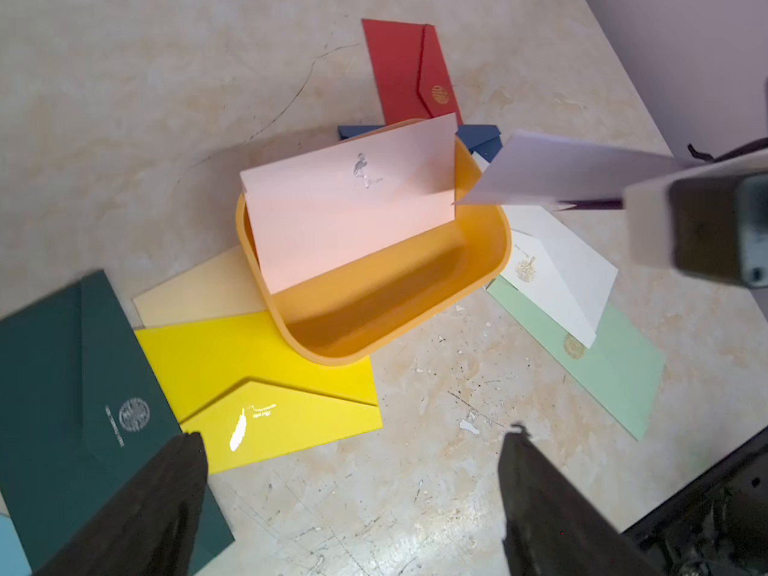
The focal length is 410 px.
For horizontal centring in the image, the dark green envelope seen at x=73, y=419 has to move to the right.
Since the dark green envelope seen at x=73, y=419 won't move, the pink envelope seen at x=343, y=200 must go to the left in the image to meet it.
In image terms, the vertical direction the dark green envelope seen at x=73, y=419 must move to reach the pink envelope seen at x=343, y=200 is up.
